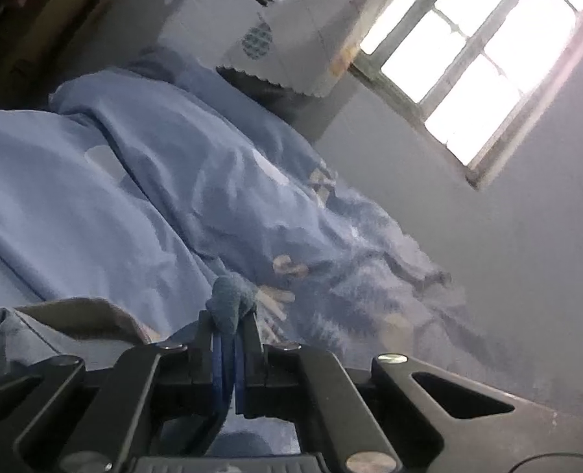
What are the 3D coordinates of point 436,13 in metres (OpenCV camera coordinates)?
(0.451, -0.649, 1.292)

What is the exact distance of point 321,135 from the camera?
48.99 inches

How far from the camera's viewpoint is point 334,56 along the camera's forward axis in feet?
3.629

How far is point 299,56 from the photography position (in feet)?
3.546

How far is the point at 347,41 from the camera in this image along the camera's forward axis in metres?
1.098

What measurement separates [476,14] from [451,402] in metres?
1.489

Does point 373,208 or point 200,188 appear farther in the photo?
point 373,208

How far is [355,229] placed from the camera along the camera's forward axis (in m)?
1.015

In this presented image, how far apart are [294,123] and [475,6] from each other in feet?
2.262

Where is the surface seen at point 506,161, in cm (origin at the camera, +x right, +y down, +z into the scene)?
(60.0, -19.8, 124.1)

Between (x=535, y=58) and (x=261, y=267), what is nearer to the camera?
(x=261, y=267)

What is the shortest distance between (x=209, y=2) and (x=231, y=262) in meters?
0.782

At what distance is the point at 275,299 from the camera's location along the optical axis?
791mm

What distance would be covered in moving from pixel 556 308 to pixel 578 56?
74.2 centimetres

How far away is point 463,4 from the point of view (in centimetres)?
128.0

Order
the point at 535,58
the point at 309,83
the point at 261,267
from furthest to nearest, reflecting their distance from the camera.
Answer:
1. the point at 535,58
2. the point at 309,83
3. the point at 261,267

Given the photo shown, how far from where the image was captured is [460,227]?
4.181 ft

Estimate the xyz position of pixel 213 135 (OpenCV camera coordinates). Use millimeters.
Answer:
(-145, -191, 890)

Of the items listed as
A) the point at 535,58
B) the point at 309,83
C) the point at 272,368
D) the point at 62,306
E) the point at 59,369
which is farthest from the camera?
the point at 535,58

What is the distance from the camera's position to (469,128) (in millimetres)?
1347

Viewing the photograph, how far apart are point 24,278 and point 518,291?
4.166 feet

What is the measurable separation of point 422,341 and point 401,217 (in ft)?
1.567

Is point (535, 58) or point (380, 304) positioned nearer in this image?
point (380, 304)
